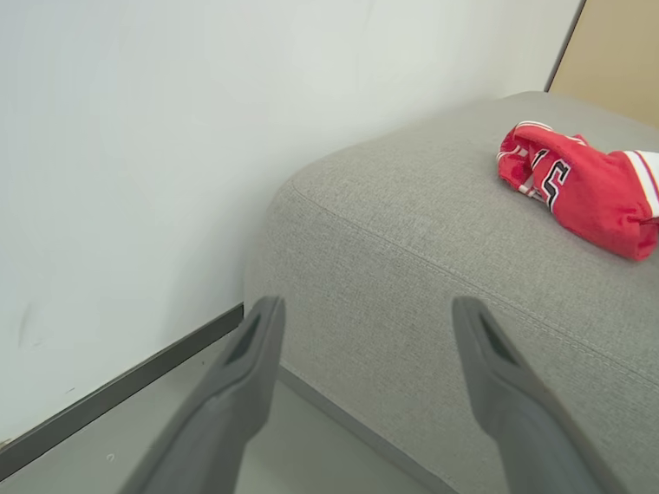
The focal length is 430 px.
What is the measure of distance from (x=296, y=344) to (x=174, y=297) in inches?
8.61

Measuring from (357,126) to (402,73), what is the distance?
134mm

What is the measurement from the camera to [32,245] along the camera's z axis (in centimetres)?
41.7

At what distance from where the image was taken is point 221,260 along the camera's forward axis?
651 millimetres

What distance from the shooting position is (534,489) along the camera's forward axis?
0.205ft

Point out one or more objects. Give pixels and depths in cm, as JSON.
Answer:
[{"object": "clothing", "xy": [594, 191], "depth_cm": 39.1}, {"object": "seat", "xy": [473, 252], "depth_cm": 38.7}]

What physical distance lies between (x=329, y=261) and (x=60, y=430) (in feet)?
1.361

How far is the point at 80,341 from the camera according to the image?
515mm

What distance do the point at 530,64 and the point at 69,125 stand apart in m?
1.494

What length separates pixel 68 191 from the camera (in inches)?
16.54

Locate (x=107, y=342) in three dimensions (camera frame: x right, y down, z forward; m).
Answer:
(-0.276, 0.121, 0.552)

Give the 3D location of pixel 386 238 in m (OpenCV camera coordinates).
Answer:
(0.056, -0.008, 0.413)

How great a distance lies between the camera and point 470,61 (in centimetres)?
100.8

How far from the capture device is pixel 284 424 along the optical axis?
2.008ft

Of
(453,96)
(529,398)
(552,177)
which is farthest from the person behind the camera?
(453,96)

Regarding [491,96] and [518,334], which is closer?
[518,334]

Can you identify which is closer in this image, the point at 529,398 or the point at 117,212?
the point at 529,398

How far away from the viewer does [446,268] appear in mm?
384
